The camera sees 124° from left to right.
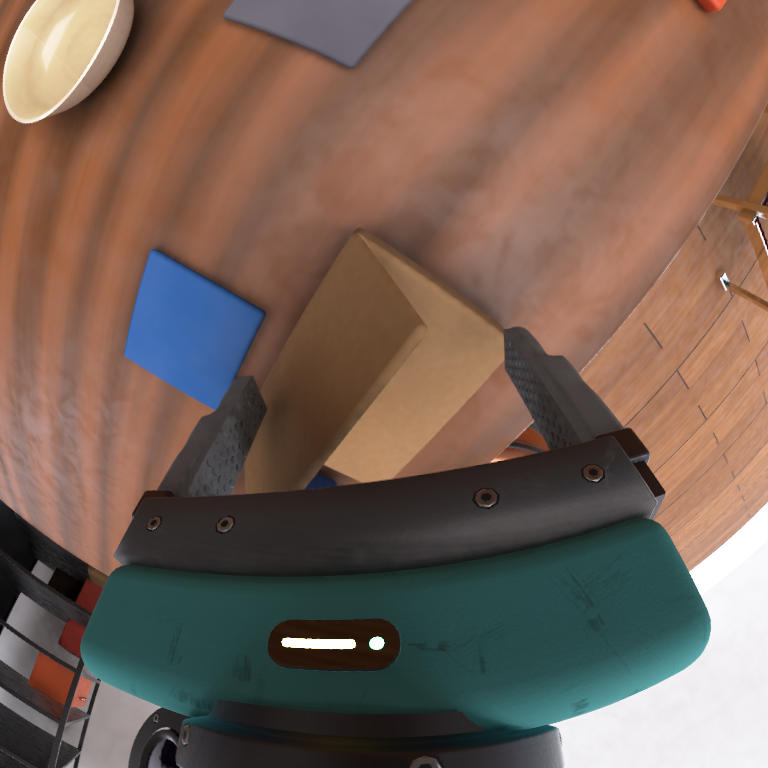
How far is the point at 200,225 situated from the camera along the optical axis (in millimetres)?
165

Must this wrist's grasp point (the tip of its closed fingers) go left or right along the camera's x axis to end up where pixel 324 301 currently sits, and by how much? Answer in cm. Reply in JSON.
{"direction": "left", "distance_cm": 2.3}

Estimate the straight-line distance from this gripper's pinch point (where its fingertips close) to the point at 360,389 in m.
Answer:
0.049

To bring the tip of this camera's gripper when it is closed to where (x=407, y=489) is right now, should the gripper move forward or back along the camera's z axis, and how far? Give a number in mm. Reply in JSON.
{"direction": "back", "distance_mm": 89}

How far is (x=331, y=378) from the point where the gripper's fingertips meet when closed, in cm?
3.5

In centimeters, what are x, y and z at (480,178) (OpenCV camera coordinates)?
(4.9, -10.4, 15.5)

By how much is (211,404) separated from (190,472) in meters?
0.133

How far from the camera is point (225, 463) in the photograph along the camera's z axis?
0.117m

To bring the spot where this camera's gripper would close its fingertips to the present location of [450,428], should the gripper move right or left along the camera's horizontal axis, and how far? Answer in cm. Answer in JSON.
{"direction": "right", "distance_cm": 4.8}

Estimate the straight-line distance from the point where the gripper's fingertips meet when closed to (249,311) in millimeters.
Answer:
88

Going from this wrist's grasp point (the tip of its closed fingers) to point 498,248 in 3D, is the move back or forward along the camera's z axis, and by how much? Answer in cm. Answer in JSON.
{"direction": "forward", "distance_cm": 2.2}

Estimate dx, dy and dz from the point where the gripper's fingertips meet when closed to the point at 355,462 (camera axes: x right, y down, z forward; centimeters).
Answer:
(-1.5, 5.4, 6.3)

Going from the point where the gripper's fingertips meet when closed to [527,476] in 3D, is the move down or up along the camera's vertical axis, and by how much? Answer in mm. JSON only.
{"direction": "down", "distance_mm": 22}

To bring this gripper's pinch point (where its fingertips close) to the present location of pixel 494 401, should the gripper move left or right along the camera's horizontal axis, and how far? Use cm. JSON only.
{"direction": "right", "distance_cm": 7.5}

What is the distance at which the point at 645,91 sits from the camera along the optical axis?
115 mm

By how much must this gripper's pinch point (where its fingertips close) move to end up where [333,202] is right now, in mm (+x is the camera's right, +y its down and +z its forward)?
(-23, -86, 10)

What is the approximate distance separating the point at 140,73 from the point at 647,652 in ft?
0.934

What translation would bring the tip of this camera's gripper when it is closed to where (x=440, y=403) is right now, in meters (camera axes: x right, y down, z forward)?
(0.034, 0.016, 0.040)

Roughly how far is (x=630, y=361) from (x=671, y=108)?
3.835 feet

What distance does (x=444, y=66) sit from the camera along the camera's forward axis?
124 millimetres
